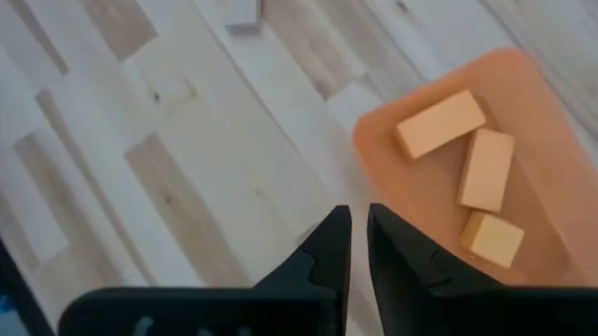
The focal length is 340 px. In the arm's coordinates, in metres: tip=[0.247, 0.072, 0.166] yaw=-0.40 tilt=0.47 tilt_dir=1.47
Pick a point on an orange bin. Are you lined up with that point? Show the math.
Orange bin: at (533, 76)
Spot straight below the gripper: (371, 204)
Offset right in the image ≈ 0.135 m
Offset up in the image ≈ 0.107 m
Image right, in the arm's axes = (cos(yaw), sin(yaw)) = (cos(-0.40), sin(-0.40)) = (0.921, -0.389)
Image up, in the arm's axes = (-sin(yaw), cos(yaw)) = (0.389, 0.921)
Move = offset right × image right + offset up × image up = 0.135 × (0.921, -0.389) + 0.107 × (0.389, 0.921) = (0.166, 0.046) m
New position = tip + move = (0.247, 0.072) + (0.166, 0.046) = (0.413, 0.118) m
Distance to move = √(0.166² + 0.046²) = 0.172 m
Lined up (within 0.02 m)? 0.172 ≥ 0.02, so no
